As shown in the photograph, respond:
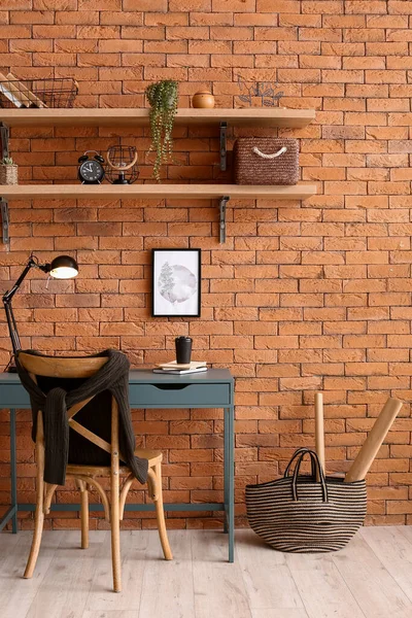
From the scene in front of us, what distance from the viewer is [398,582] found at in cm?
311

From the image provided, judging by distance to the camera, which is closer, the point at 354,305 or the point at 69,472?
the point at 69,472

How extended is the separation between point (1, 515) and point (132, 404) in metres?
1.06

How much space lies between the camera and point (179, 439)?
153 inches

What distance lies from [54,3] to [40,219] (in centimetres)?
110

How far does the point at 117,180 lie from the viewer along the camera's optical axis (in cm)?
368

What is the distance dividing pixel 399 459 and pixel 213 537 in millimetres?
1050

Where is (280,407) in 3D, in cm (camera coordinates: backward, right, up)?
(-390, 39, -51)

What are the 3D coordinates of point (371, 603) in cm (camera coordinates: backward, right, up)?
(-290, 64, -114)

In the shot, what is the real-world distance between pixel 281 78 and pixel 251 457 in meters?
1.97

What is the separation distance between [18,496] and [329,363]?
1.75 m

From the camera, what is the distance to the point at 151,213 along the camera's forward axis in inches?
153

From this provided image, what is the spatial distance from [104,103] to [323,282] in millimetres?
1460

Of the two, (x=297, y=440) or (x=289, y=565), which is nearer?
(x=289, y=565)

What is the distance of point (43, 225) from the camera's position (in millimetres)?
3871

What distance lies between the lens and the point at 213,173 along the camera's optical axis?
12.7 ft

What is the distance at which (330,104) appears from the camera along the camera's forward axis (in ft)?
12.7

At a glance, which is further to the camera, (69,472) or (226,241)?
(226,241)

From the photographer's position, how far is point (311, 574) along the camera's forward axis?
3203 millimetres

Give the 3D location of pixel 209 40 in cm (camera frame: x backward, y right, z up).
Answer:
(-385, 2, 138)

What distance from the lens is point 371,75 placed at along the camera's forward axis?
388 cm
